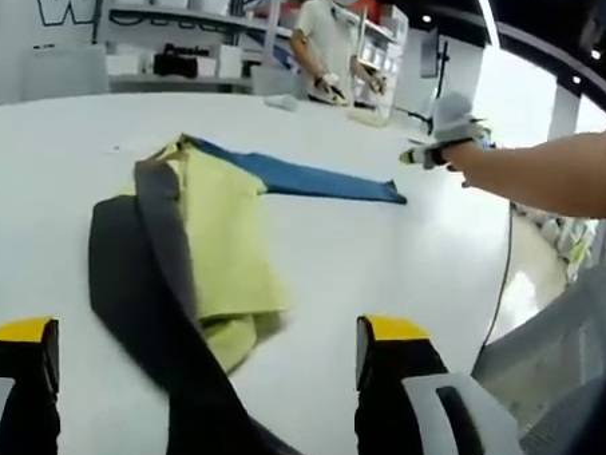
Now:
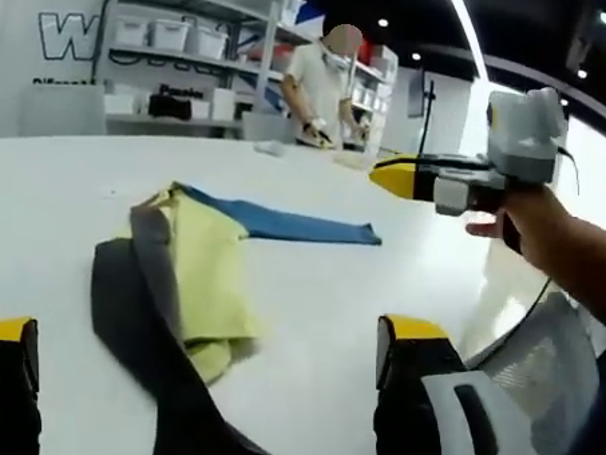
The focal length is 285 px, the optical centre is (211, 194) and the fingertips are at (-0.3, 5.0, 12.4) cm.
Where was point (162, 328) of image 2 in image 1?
[172, 305]
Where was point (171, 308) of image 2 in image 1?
[183, 279]
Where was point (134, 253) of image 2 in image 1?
[139, 212]
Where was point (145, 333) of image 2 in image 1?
[151, 312]
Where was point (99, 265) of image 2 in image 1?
[98, 227]
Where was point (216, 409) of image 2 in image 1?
[239, 404]
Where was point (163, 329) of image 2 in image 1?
[174, 306]
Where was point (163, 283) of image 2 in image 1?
[173, 247]
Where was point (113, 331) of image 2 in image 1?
[114, 307]
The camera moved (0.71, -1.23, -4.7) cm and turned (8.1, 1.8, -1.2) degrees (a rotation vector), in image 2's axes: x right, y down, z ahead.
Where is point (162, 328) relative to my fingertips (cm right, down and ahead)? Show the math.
Match in image 1: (172, 305)
Lens distortion: too large to triangulate
Depth: about 22.0 cm
Right of the camera: about -4.1 cm
Down from the camera: about 11.3 cm
From the fingertips = (right, down, depth) - fingertips = (-4.1, 11.3, 22.0) - (-0.3, 5.0, 12.4) = (-3.8, 6.3, 9.6) cm
Would closing now pinch that exact spot? no
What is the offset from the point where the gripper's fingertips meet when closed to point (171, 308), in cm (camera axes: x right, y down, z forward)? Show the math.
Match in image 1: (183, 279)
Lens distortion: too large to triangulate
Depth: about 24.6 cm
Right of the camera: about -3.6 cm
Down from the camera: about 10.4 cm
From the fingertips = (right, down, depth) - fingertips = (-3.6, 10.4, 24.6) - (-0.3, 5.0, 12.4) = (-3.3, 5.4, 12.2) cm
Would closing now pinch that exact spot? no
